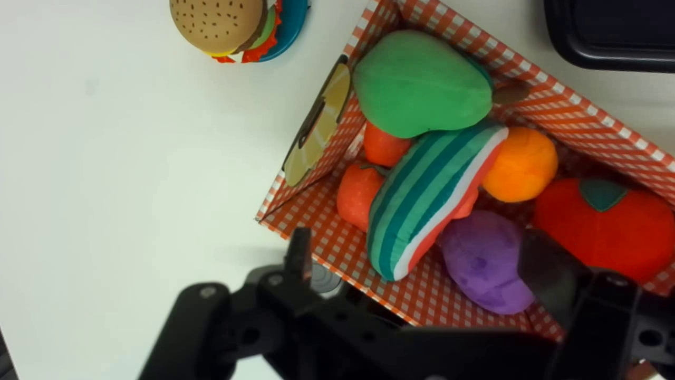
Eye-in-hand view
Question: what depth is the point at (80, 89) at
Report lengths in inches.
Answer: 15.0 in

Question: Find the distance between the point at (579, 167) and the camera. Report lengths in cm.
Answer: 30.2 cm

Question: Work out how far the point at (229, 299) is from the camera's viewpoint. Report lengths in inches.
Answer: 4.2 in

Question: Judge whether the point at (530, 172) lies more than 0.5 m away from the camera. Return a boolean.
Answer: false

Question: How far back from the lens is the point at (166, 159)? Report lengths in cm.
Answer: 39.0 cm

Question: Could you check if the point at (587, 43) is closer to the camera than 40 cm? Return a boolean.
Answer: true

